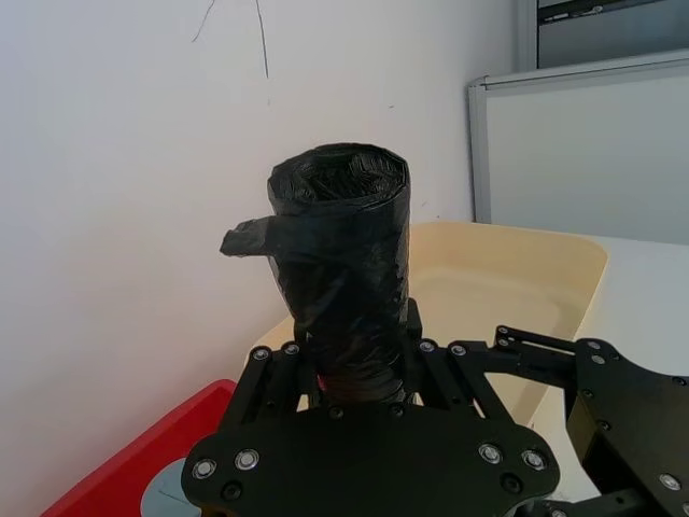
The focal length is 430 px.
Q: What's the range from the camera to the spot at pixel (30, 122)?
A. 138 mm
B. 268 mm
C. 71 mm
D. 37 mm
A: B. 268 mm
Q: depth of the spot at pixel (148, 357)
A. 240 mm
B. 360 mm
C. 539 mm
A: B. 360 mm
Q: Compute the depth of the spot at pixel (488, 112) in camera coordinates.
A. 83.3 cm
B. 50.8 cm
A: A. 83.3 cm
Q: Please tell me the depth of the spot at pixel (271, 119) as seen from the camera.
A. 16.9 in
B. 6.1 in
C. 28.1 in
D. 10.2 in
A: A. 16.9 in
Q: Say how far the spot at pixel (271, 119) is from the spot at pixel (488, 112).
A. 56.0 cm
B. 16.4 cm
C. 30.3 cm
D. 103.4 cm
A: A. 56.0 cm
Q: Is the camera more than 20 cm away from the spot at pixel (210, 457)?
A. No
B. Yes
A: A. No
